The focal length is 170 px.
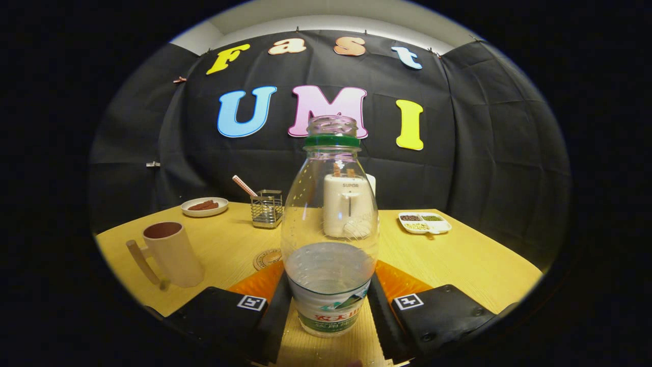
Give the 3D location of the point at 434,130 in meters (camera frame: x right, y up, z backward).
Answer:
(0.528, 0.350, -0.678)

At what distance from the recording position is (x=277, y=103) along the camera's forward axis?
2.138ft

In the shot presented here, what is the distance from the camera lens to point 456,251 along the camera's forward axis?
265mm

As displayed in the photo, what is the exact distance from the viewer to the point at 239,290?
7.7cm

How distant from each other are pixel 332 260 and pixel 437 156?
84.8 centimetres

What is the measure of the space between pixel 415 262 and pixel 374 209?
249 millimetres

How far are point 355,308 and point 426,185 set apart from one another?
31.08 inches

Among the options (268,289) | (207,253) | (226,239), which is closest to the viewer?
(268,289)

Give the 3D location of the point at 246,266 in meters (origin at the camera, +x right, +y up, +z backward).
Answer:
(-0.139, -0.144, -0.222)

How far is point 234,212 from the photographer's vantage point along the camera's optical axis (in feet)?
1.720

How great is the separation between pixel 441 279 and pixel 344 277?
230 mm

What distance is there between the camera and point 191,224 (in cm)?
37.0

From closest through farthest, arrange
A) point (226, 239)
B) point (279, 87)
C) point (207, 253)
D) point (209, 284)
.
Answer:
point (209, 284), point (207, 253), point (226, 239), point (279, 87)

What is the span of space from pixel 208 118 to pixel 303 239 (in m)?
0.989

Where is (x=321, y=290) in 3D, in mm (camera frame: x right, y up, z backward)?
(-6, -72, -86)

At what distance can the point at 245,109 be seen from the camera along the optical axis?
25.56 inches

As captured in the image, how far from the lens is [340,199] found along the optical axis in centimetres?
8.7

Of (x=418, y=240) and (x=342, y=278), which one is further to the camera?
(x=418, y=240)

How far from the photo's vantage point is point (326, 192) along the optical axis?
8.7 centimetres

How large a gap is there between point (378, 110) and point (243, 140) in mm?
651

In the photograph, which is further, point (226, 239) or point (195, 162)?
point (195, 162)

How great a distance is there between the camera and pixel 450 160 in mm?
703

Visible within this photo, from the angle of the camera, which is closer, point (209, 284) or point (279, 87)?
point (209, 284)
